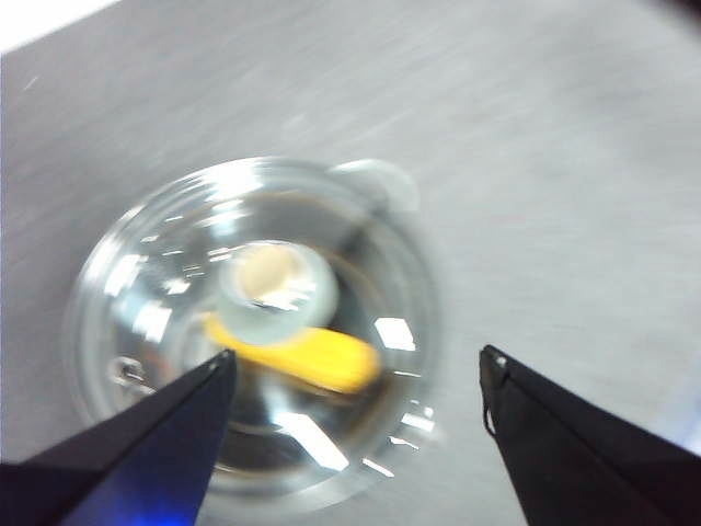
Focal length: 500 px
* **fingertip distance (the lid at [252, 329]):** 18.1 cm
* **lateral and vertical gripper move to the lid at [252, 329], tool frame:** left by 6.4 cm / down by 7.1 cm
